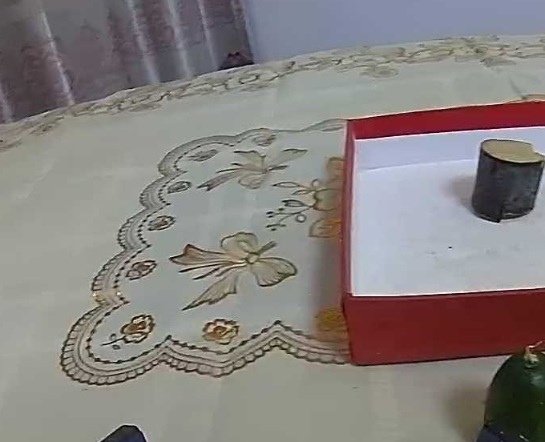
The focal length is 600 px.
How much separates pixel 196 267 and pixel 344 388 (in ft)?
0.410

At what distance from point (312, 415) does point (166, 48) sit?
1176mm

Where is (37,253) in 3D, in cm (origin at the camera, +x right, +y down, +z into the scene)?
(-15.6, 1.8, 37.7)

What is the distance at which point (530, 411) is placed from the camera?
0.530 ft

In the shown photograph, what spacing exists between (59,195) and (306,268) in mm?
252

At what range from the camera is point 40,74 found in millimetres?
983

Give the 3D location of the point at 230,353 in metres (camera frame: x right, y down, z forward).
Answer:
(-0.018, 0.057, 0.253)

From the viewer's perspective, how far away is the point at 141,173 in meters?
0.463

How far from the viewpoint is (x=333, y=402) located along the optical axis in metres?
0.217

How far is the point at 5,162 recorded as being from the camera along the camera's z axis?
56.9 cm

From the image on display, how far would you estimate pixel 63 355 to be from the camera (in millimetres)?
275

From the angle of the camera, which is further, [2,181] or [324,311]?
[2,181]

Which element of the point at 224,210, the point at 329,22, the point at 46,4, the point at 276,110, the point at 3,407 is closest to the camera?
the point at 3,407

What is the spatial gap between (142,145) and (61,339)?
0.851 feet

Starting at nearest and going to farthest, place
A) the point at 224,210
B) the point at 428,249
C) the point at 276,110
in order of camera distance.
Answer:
the point at 428,249 < the point at 224,210 < the point at 276,110

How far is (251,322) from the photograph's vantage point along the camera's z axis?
268mm

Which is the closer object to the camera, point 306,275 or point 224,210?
point 306,275

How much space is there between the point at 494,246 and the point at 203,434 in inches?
6.53

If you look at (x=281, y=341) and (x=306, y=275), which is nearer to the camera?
(x=281, y=341)

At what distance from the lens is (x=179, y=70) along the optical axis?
1.307m

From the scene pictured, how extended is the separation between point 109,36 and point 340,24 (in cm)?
52.4

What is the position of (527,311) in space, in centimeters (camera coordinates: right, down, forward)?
(9.4, 3.2, 20.5)

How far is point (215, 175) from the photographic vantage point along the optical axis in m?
0.427
